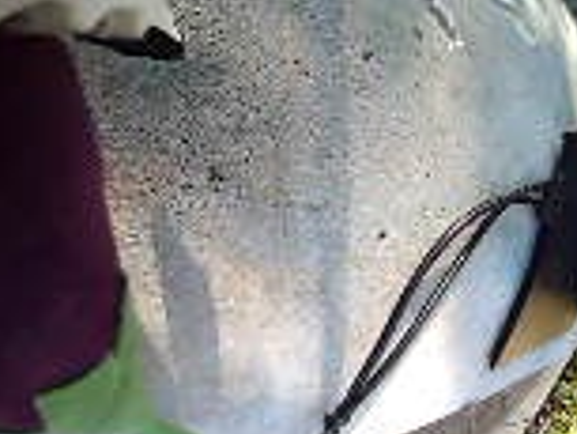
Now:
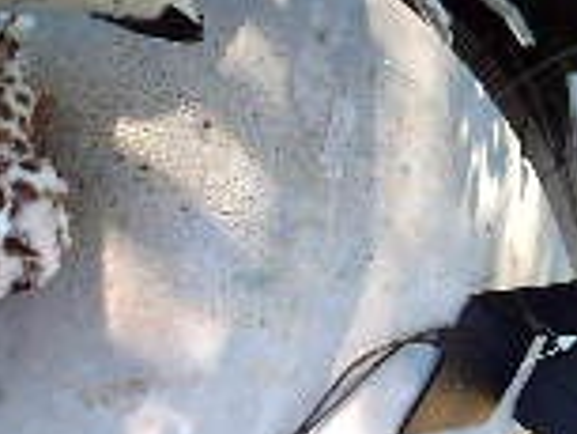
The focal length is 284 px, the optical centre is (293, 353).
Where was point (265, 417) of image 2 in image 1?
[284, 382]
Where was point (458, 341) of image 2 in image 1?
[560, 207]
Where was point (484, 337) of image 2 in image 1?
out of view
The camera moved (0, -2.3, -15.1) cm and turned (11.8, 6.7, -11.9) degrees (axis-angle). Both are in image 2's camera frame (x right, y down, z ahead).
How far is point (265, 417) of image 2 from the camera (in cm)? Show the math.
Same point in image 1: (284, 382)
Lens distortion: small
Corrected for the turn = (284, 382) rotated by (-11.8, -6.7, 11.9) degrees = (237, 437)
Disparity in x = 237 − 265 = -28 px
Pixels from centre = 237 − 293 = -56 px
Depth = (focal length × move right − pixels from centre × move ahead) / disparity = (284 × 0 − (-56) × (-15.1)) / (-28) = (0 − 845.6) / (-28) = -845.6 / (-28) = 30.2 cm
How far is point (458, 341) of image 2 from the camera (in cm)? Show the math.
Same point in image 1: (560, 207)
Lens distortion: too large to triangulate
Estimated depth ≈ 36.9 cm
